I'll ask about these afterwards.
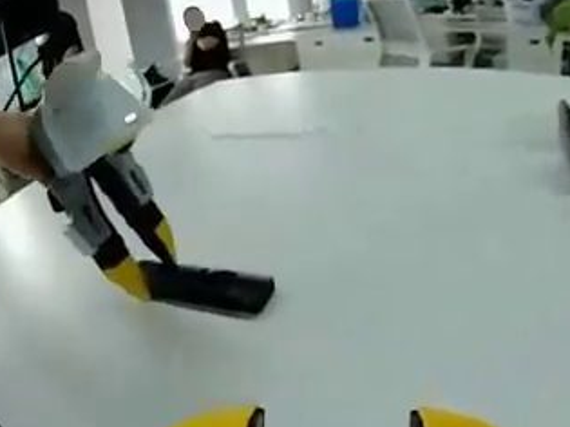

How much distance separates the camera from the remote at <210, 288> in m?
0.298m
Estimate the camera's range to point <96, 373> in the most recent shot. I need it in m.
0.254m
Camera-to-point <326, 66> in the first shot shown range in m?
2.619m
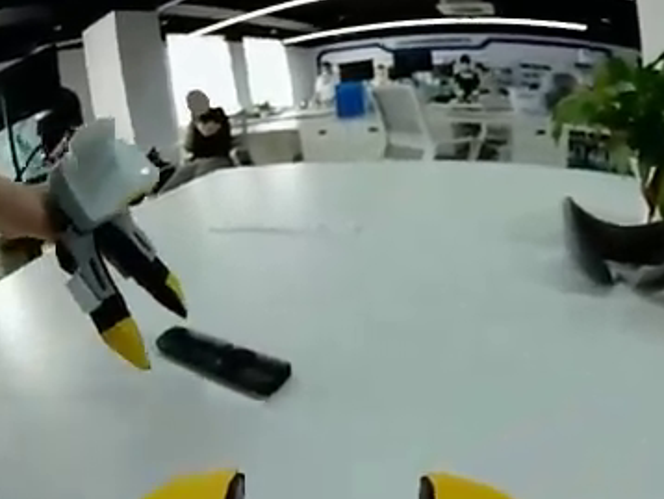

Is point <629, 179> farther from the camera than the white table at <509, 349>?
yep
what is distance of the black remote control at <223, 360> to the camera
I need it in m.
0.318m
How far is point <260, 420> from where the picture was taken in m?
0.263m
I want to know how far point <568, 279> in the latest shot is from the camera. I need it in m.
0.395m
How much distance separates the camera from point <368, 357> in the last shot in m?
0.320m
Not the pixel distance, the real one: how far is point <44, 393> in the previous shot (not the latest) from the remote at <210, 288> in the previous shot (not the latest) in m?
0.172m
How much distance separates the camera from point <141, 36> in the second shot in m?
3.134m
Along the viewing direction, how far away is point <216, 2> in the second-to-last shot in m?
4.378m
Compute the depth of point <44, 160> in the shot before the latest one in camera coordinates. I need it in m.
0.243m
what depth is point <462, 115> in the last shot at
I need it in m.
2.663m
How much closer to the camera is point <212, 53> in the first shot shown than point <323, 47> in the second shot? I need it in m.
2.505m
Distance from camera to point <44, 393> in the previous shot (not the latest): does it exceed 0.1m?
yep
